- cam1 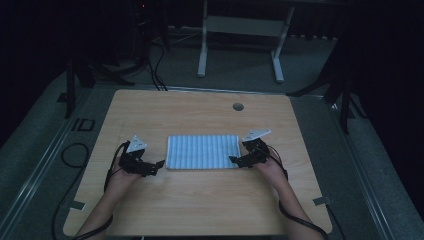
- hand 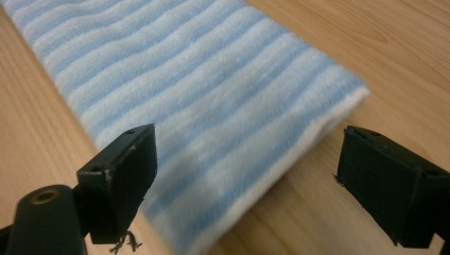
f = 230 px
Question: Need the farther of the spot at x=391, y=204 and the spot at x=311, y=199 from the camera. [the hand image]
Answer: The spot at x=311, y=199

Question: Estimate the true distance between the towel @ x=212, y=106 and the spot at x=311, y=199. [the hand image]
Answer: About 76 mm

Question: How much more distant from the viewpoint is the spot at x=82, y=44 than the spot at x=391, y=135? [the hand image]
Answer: About 22 mm

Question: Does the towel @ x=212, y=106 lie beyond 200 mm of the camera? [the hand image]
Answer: No

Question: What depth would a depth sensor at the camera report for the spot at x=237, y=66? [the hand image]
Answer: About 154 mm

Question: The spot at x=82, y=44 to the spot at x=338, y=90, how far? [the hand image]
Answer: About 174 mm

